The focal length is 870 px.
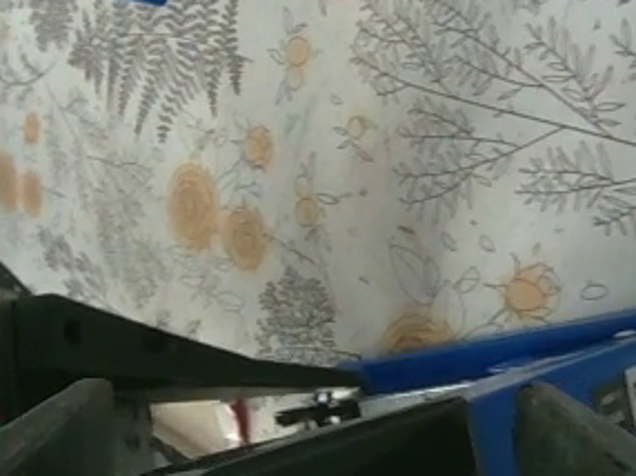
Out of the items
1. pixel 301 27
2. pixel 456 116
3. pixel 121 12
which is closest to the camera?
pixel 456 116

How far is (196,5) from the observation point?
383 millimetres

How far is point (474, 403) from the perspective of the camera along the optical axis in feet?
0.517

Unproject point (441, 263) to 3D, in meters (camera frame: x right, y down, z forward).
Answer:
(0.041, 0.009, 0.289)

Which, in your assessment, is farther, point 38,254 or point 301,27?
point 38,254

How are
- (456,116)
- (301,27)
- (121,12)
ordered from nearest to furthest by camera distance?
(456,116)
(301,27)
(121,12)

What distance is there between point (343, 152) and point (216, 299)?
0.348ft

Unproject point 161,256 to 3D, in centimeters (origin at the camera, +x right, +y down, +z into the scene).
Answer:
(-7.6, 0.9, 42.1)

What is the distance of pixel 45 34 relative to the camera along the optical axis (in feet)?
1.624

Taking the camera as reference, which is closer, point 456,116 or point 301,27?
point 456,116

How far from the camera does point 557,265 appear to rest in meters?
0.255

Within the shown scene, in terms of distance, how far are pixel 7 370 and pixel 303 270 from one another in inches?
5.53

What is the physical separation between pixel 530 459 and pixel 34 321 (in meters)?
0.144

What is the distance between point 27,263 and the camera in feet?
1.784

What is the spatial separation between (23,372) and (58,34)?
30.1 centimetres

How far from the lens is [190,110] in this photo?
39.2 centimetres

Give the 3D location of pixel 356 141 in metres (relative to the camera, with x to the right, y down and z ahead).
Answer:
(0.014, -0.034, 0.314)

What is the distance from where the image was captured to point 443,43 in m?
0.282

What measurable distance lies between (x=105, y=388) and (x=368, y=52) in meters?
0.193

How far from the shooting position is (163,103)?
16.12 inches

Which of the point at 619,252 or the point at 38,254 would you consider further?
the point at 38,254

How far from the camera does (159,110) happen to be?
412mm

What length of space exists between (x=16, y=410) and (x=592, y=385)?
14.5 centimetres
